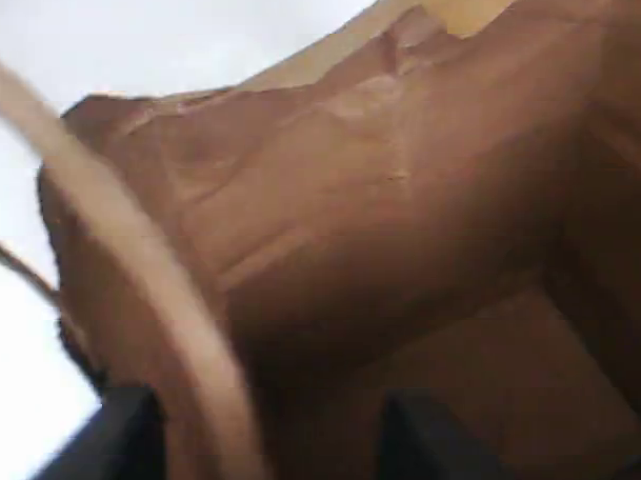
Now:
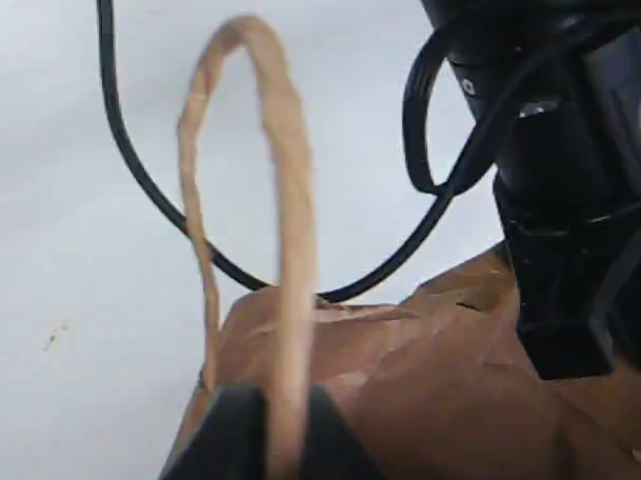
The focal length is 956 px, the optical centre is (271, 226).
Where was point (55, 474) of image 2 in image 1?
[26, 289]
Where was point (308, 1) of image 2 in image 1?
out of view
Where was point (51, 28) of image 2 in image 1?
out of view
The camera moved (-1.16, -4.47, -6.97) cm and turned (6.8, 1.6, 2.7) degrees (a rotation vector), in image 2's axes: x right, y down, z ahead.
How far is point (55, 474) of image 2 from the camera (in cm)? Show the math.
Same point in image 1: (26, 289)
Lens distortion: small
Without the rotation = (26, 289) rotated by (-6.8, -1.6, -2.7) degrees = (-1, 418)
Disparity in x = -1 - 55 = -56 px
Pixels from centre = -1 - 271 = -272 px
Depth = (focal length * move right - pixels from centre * move ahead) / disparity = (956 * (-1.16) - (-272) * (-6.97)) / (-56) = (-1108.96 - 1895.84) / (-56) = -3004.8 / (-56) = 53.7 cm
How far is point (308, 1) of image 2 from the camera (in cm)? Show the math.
Same point in image 1: out of view, so can't triangulate
Estimated depth ~ 74.3 cm
